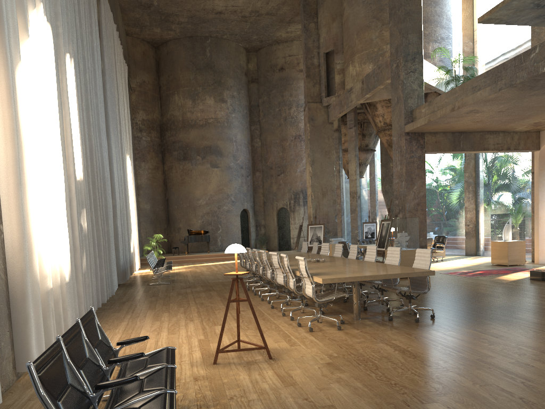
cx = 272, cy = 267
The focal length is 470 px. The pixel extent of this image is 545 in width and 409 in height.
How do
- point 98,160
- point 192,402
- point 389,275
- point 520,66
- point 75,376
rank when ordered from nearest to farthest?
point 75,376 < point 192,402 < point 389,275 < point 520,66 < point 98,160

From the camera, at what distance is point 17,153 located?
4.75 metres

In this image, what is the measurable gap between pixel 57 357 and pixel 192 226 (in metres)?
22.8

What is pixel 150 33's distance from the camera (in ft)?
77.8

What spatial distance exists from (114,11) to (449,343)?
735 inches

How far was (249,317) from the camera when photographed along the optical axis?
25.1 feet

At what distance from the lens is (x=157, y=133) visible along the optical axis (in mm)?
25478

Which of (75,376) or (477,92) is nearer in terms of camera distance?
(75,376)

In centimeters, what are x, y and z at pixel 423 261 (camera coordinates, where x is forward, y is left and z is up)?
(693, -224, 10)

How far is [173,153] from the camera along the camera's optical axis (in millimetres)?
25274

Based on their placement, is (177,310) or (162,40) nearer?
(177,310)

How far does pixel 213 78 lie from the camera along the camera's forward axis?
24573mm

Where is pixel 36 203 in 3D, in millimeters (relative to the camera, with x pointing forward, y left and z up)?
(5316, 2677, 728)

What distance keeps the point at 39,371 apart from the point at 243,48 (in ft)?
87.9

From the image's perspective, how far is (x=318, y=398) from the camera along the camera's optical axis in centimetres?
392

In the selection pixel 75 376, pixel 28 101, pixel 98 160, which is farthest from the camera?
pixel 98 160

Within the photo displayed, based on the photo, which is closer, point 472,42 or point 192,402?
point 192,402

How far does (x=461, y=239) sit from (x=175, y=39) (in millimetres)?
24717

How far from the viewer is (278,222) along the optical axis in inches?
1061

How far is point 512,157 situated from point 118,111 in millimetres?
34203

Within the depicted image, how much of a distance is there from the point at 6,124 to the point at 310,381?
3.91 meters

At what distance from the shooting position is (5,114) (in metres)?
4.65

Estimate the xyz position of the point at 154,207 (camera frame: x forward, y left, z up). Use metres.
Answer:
(25.13, 6.36, 3.21)
